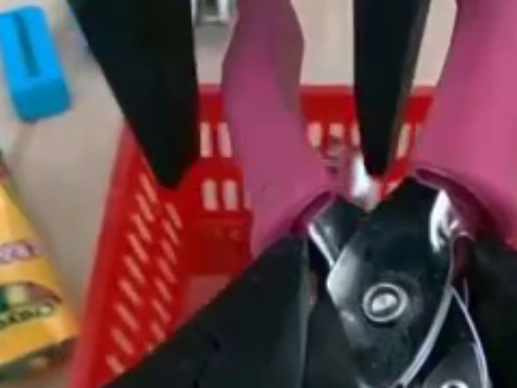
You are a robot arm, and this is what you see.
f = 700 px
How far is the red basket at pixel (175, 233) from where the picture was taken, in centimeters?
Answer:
Roughly 22.7 cm.
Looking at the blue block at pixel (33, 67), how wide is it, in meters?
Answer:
Roughly 0.022 m.
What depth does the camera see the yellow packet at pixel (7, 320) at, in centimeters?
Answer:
Roughly 20.3 cm.
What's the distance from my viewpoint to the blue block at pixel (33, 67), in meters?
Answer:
Roughly 0.284 m.
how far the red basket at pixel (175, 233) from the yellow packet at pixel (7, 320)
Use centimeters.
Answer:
Roughly 5.5 cm.
